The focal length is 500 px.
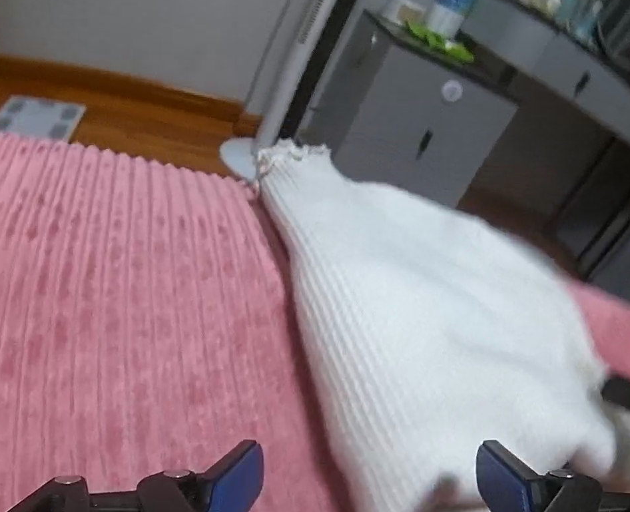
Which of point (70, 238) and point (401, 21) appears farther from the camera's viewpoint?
point (401, 21)

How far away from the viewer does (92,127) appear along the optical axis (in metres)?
1.362

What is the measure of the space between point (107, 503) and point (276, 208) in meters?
0.257

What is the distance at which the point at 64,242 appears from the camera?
10.22 inches

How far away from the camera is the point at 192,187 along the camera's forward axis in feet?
1.148

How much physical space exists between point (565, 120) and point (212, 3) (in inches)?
54.47

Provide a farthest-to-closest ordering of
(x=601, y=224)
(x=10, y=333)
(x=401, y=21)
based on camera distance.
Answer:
(x=601, y=224)
(x=401, y=21)
(x=10, y=333)

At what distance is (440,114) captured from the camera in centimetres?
125.9

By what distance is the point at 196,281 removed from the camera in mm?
275

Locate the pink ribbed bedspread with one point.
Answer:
(33, 303)

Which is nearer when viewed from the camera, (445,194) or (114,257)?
(114,257)

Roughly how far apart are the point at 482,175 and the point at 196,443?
1.919 meters

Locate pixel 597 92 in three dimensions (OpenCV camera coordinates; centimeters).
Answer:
(80.4, -51.4, 124.6)

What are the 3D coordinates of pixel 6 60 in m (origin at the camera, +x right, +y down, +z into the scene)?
(-1.067, -0.707, 1.386)

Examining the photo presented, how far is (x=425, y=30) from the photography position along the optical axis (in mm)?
1324

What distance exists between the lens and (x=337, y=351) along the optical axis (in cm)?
22.7

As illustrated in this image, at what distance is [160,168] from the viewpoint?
35.8cm

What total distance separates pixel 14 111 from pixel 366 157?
106.6 cm
